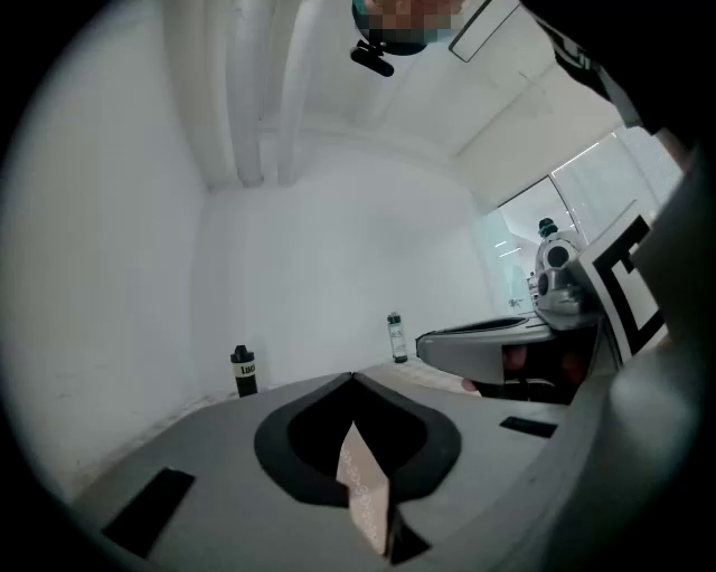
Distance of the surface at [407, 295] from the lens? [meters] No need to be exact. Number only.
1.0
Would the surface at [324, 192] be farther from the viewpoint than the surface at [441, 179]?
No.
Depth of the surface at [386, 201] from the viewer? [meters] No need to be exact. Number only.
1.2
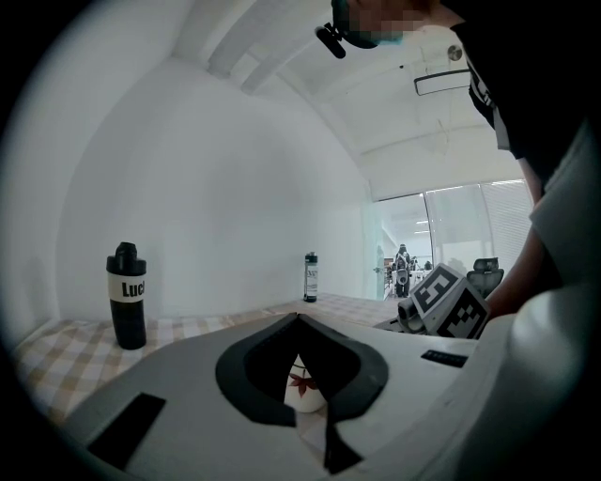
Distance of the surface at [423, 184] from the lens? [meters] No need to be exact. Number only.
2.0
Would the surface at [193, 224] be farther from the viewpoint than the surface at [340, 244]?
No.
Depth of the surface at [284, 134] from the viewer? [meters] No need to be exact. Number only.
0.8
